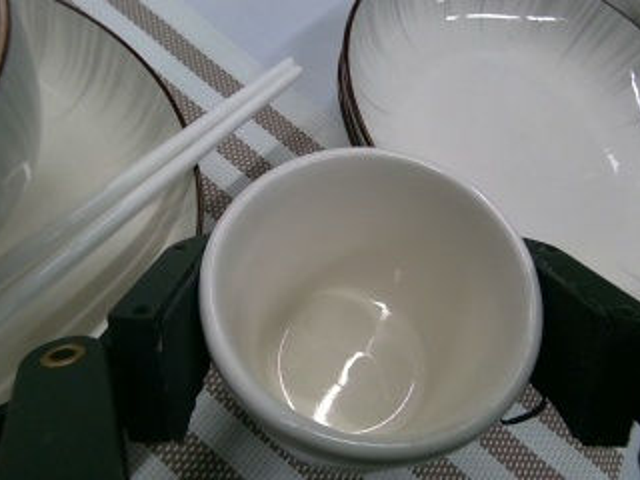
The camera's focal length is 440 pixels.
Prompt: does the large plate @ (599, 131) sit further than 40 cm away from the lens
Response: no

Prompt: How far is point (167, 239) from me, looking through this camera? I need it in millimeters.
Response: 135 mm

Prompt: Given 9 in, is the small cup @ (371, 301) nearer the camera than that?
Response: yes

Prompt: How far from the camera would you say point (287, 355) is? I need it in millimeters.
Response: 112 mm

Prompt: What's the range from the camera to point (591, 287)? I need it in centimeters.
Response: 7.5 cm

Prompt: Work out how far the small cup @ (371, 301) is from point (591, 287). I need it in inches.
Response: 2.2 in

